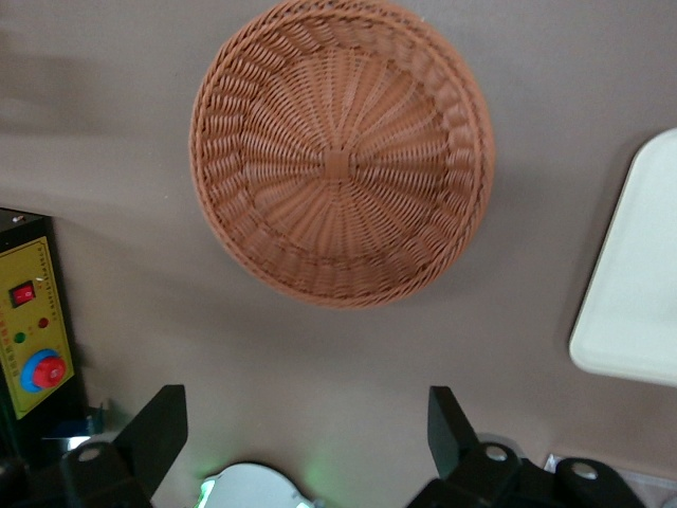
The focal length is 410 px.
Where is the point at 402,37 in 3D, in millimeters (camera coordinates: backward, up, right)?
(-336, 183, 50)

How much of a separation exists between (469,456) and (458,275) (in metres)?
0.374

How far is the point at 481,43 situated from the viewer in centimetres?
37.1

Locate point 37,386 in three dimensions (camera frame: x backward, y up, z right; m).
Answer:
(-0.549, -0.171, -0.409)

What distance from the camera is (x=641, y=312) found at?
0.438 m

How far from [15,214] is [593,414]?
775 mm

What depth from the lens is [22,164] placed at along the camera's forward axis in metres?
0.516

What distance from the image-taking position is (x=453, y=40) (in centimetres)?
37.5

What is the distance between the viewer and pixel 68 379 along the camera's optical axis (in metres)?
0.613

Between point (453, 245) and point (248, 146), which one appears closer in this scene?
point (453, 245)

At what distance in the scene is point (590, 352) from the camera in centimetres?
46.5

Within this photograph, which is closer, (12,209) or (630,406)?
(630,406)

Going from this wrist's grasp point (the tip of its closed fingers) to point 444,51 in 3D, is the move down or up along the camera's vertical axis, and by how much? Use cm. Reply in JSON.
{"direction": "up", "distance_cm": 22.0}

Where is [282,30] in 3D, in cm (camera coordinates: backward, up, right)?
(-35.5, 20.0, -5.1)

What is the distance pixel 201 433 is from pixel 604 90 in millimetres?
687

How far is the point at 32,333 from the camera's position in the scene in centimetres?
53.3

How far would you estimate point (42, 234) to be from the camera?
1.733 ft

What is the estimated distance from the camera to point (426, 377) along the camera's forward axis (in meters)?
0.524

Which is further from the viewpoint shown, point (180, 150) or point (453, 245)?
point (180, 150)

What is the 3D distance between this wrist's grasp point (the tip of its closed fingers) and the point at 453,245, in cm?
26.5

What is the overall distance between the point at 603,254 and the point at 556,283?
0.174ft

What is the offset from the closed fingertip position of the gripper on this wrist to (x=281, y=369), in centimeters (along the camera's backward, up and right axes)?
(-40.2, -10.0, -7.0)

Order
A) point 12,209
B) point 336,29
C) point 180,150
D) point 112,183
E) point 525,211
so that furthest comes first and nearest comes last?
1. point 12,209
2. point 112,183
3. point 180,150
4. point 525,211
5. point 336,29

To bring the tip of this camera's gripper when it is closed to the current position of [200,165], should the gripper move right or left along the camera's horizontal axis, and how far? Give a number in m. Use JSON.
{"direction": "left", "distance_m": 0.129}

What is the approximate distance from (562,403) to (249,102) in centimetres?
50.4

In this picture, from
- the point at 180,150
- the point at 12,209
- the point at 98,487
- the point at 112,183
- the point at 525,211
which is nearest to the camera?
the point at 98,487

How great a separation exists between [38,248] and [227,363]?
28.5 centimetres
